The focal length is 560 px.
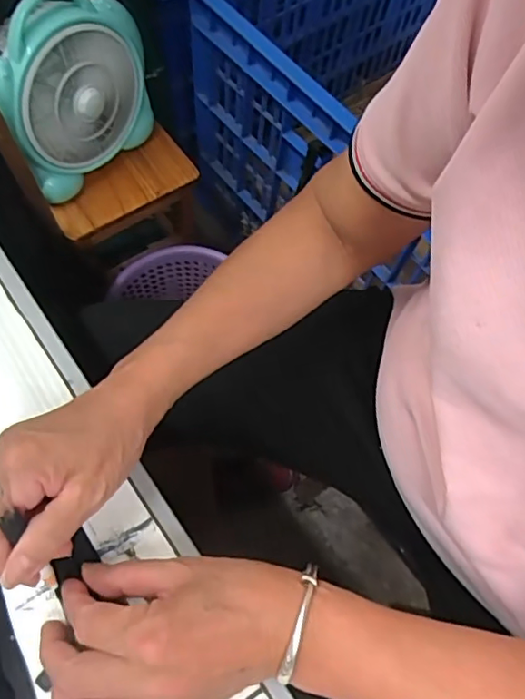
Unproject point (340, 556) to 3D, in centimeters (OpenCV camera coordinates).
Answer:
(14.3, 38.4, 106.9)

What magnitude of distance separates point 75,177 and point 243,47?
29.6 cm

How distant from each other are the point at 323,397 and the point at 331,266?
0.136 m

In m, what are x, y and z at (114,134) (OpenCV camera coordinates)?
(-0.217, -0.316, 0.801)

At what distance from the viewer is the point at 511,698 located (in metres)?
0.284

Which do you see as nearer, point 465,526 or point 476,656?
point 476,656

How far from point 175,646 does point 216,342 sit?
7.01 inches

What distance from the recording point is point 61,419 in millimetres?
317

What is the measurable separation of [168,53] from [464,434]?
95.2 cm

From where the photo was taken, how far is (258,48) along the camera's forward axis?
735 millimetres

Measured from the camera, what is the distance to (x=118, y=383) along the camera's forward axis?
33.7 cm

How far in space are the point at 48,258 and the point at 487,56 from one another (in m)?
0.746

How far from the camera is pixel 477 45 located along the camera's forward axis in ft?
0.757

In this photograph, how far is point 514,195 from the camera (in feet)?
0.769

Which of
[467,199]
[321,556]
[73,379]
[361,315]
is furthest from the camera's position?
[321,556]

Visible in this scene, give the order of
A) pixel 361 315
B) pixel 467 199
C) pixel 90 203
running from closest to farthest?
pixel 467 199 < pixel 361 315 < pixel 90 203

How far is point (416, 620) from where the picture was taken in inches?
12.19

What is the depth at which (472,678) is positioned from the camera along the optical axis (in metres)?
0.290

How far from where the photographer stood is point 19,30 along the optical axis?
614mm

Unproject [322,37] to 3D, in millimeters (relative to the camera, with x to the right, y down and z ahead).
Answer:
(115, -598, 1062)

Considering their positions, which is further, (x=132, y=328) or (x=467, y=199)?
(x=132, y=328)

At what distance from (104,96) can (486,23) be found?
604 mm
